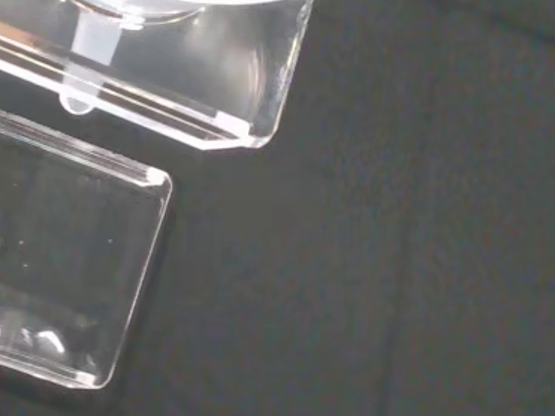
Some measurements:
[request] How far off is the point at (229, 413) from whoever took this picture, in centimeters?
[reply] 35.3 centimeters
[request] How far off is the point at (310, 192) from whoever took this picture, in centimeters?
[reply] 40.6 centimeters
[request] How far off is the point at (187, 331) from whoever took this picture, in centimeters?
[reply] 36.0 centimeters
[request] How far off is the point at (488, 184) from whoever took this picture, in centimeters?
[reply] 44.2 centimeters
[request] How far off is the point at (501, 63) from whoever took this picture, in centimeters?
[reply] 47.7 centimeters
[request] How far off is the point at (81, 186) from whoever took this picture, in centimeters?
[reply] 36.9 centimeters
